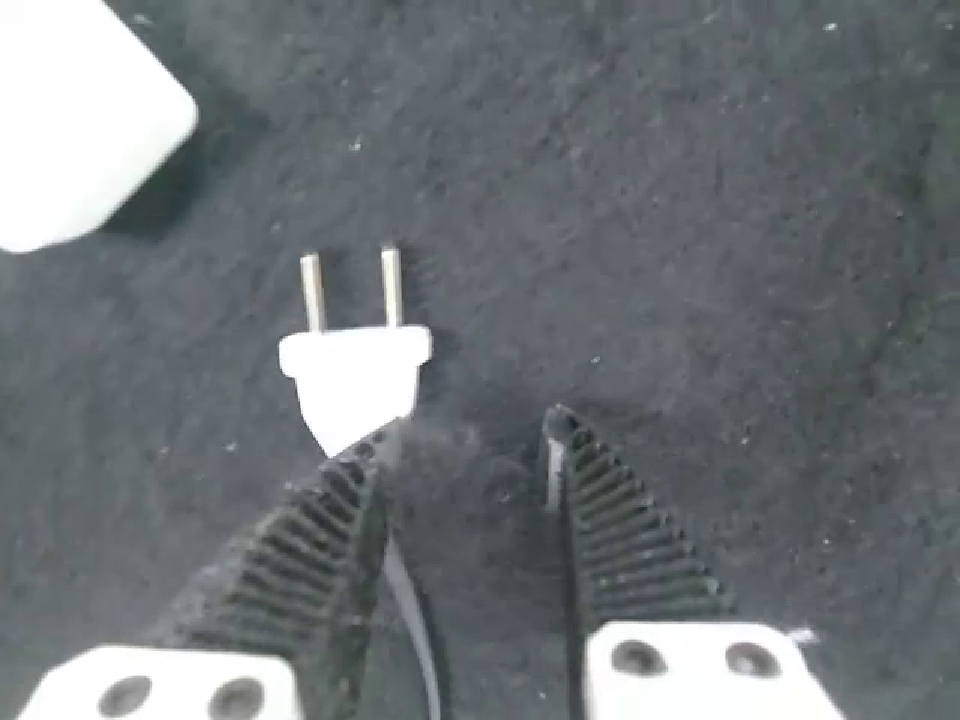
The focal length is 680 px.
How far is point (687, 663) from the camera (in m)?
0.074
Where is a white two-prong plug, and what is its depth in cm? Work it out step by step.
Position in the image: (354, 374)
Edges: (282, 370), (402, 323)
Span in the image = √((402 − 282)² + (370 − 323)²) = 129 px
Real span ≈ 2.3 cm
Distance = focal length × real span / span in the image = 680 × 2.3 / 129 = 12.1 cm
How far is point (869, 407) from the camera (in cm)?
13.0
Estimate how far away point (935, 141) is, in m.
0.115
